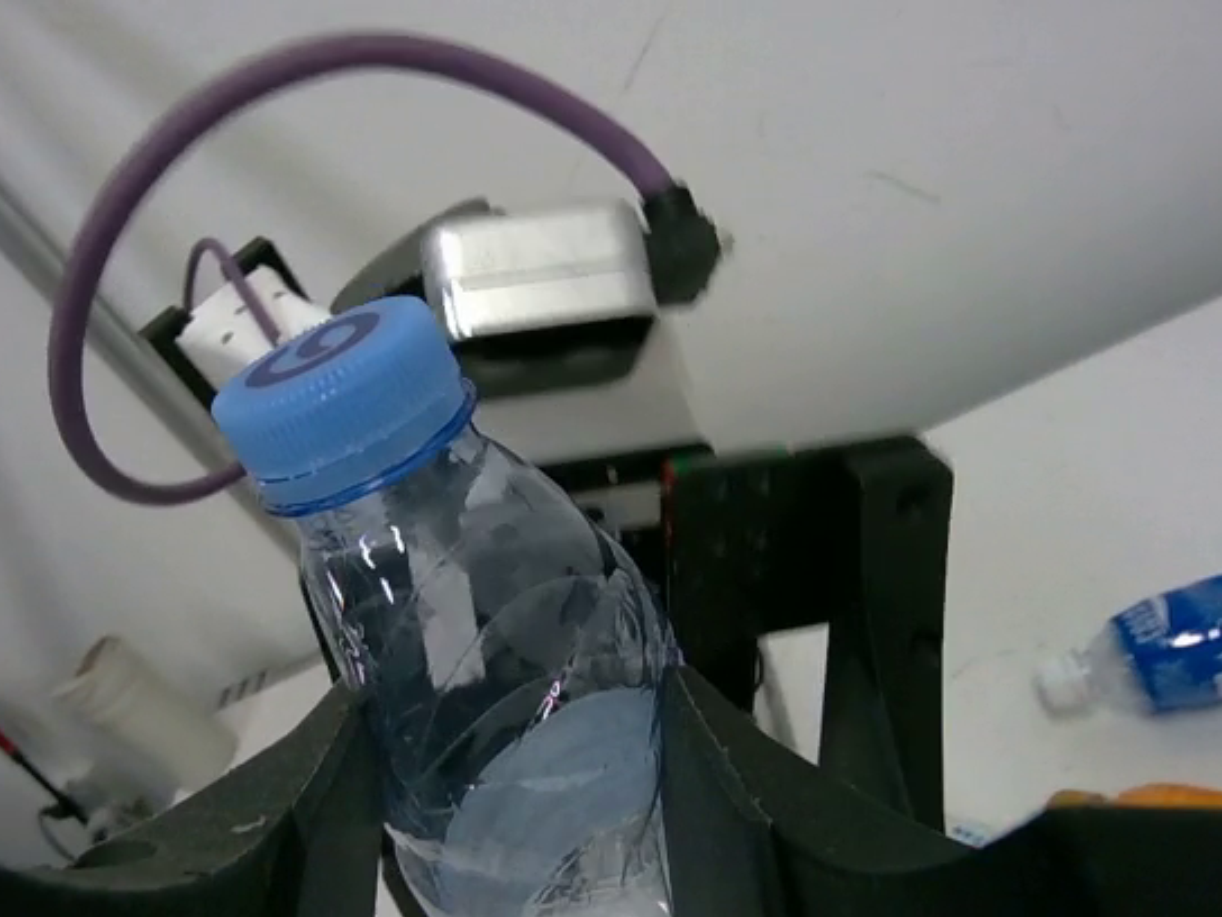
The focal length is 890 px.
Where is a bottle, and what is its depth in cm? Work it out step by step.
Pixel: (1166, 652)
Endpoints: (1133, 606), (1160, 713)
Size in pixels = √((1160 − 1133)² + (713 − 606)²) = 110 px
True size ≈ 6.0 cm
Distance = focal length × true size / size in pixels = 890 × 6.0 / 110 = 48.5 cm
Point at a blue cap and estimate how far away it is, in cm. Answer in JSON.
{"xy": [329, 414], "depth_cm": 11.1}
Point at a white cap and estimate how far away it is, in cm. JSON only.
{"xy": [1061, 679], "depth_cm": 50.3}
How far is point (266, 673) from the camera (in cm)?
109.3
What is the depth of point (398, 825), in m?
0.132
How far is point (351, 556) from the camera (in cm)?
12.2
